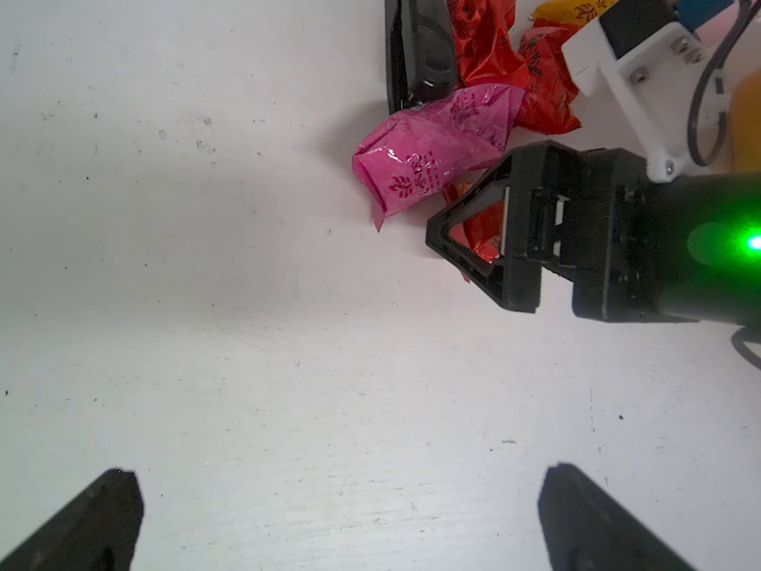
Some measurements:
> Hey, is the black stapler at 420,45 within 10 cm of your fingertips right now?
No.
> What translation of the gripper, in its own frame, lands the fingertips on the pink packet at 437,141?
5.4 cm right, 2.6 cm up and 18.7 cm forward.
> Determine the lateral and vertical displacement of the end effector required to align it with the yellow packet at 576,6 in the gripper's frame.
17.0 cm right and 9.4 cm up.
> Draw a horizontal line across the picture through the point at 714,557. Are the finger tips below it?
No.
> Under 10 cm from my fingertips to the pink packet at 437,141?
No.
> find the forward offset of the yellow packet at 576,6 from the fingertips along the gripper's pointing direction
29.0 cm.
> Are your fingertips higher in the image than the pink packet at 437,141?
No.
